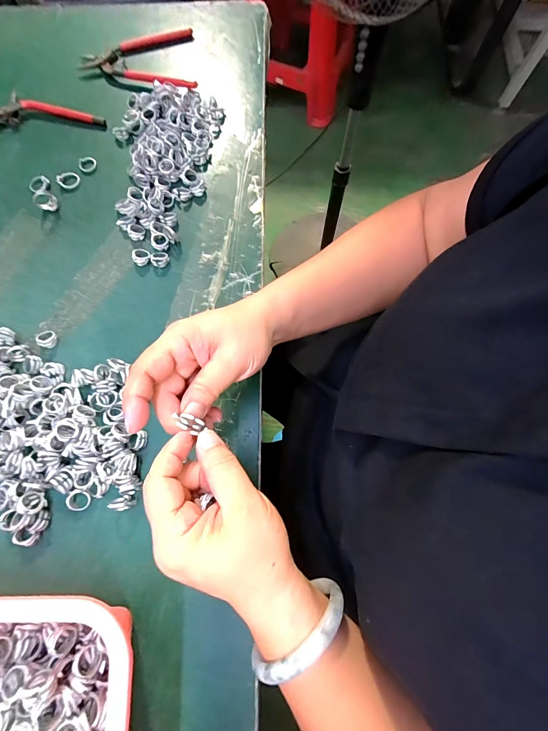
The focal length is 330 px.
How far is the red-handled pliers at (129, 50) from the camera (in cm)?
41.8
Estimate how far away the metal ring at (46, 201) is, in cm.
35.9
